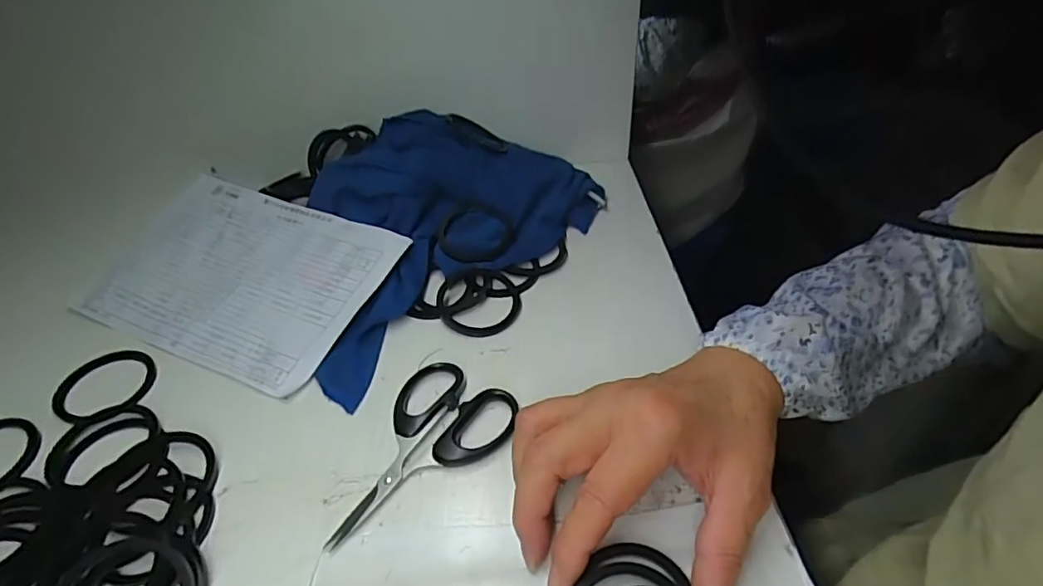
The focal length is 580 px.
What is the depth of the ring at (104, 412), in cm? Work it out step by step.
Endpoints: (52, 410), (154, 361)
Actual size: about 7.0 cm
Size in pixels = sqrt((154 - 52)^2 + (410 - 361)^2) = 113 px
Distance = focal length * actual size / size in pixels = 580 * 7.0 / 113 = 35.9 cm
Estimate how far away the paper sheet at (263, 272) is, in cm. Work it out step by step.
Endpoints: (72, 306), (411, 242)
Actual size: about 24.9 cm
Size in pixels = sqrt((411 - 72)^2 + (306 - 242)^2) = 345 px
Distance = focal length * actual size / size in pixels = 580 * 24.9 / 345 = 41.9 cm
